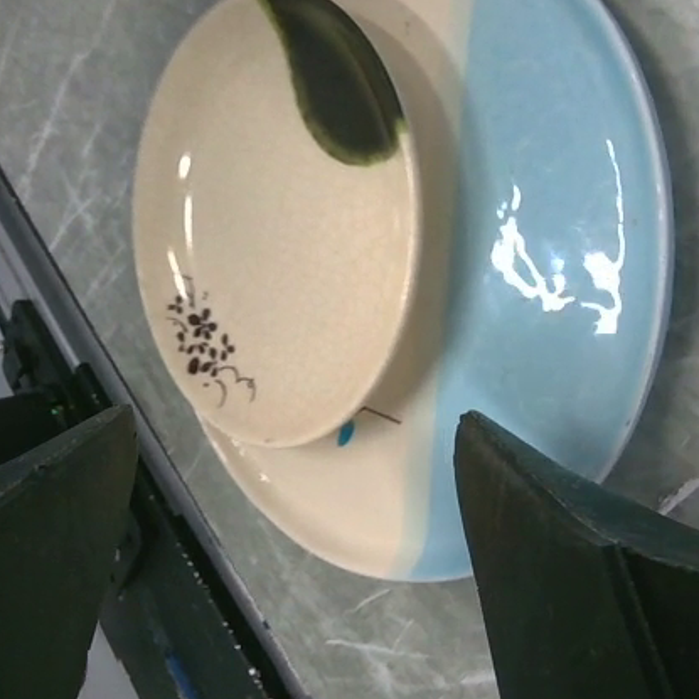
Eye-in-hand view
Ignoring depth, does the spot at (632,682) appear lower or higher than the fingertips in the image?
Lower
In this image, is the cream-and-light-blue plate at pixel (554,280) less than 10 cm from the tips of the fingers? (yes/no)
Yes
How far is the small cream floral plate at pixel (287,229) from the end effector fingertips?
10.4 cm
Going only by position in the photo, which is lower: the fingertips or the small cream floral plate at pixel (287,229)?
The fingertips
